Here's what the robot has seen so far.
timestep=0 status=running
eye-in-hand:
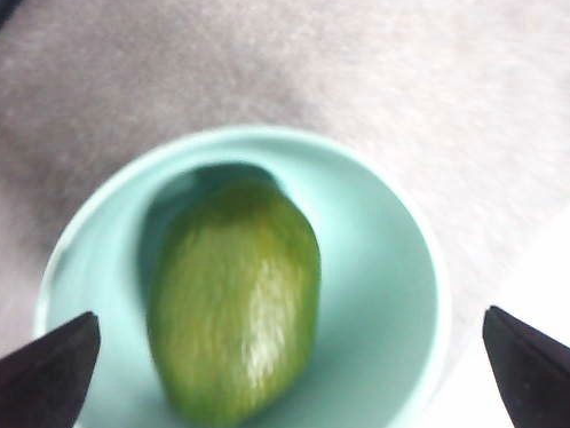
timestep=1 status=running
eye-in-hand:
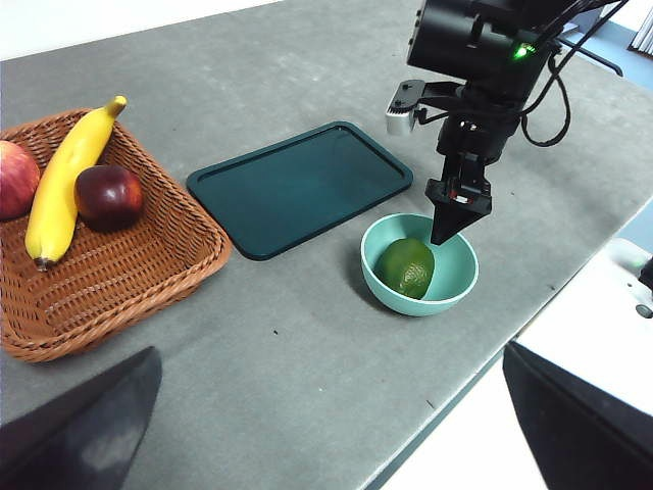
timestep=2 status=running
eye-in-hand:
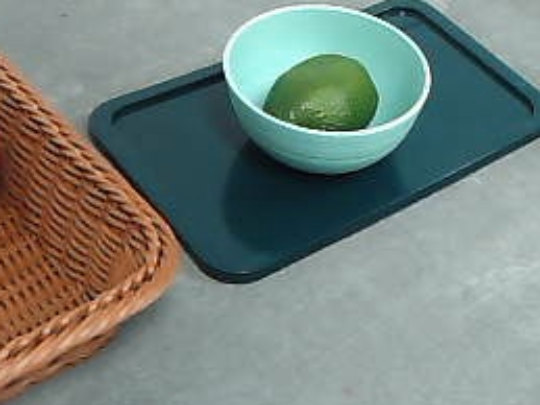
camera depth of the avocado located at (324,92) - 562 millimetres.
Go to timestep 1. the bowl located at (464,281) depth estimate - 478 millimetres.
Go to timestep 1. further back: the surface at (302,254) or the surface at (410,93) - The surface at (302,254).
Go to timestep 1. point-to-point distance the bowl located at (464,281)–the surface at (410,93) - 195 millimetres.
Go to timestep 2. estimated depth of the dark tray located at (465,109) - 617 millimetres.
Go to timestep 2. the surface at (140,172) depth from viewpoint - 564 millimetres.
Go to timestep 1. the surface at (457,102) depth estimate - 413 millimetres.
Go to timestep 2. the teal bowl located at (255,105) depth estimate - 575 millimetres.
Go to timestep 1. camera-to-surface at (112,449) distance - 100 millimetres.
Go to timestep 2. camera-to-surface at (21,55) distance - 638 millimetres.
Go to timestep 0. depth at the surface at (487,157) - 217 millimetres.
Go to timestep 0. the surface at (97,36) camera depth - 180 millimetres.
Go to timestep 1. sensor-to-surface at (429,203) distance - 608 millimetres.
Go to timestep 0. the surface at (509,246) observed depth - 228 millimetres.
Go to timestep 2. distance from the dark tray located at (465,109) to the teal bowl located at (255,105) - 143 millimetres.
